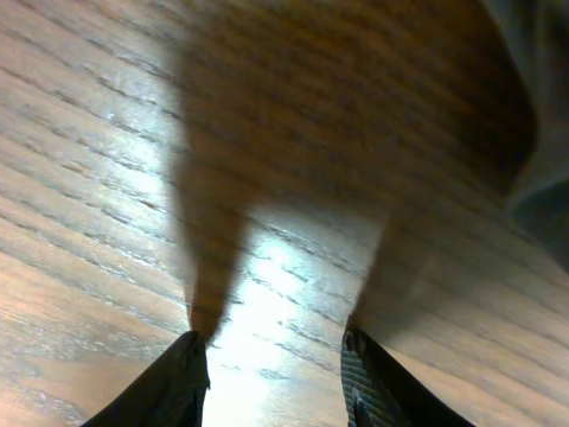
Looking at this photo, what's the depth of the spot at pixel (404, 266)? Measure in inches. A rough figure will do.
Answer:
3
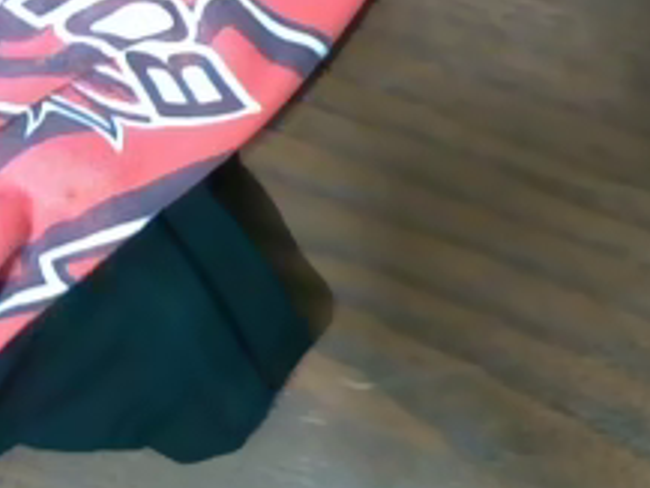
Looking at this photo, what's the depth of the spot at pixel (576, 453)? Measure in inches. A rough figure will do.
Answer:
8
